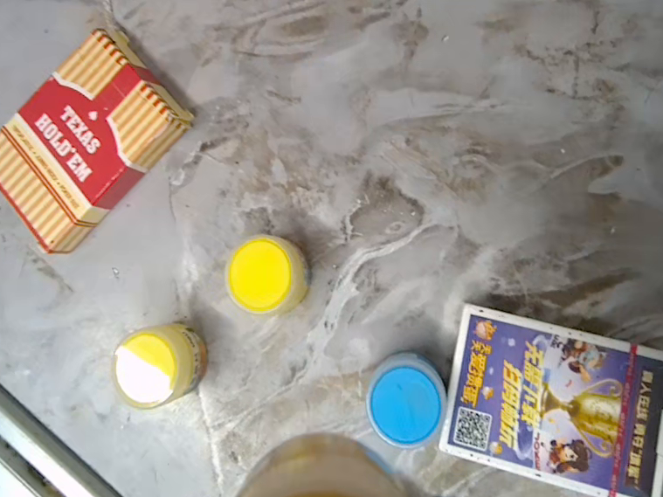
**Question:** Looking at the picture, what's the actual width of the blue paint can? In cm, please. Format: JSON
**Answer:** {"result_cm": 3.2}

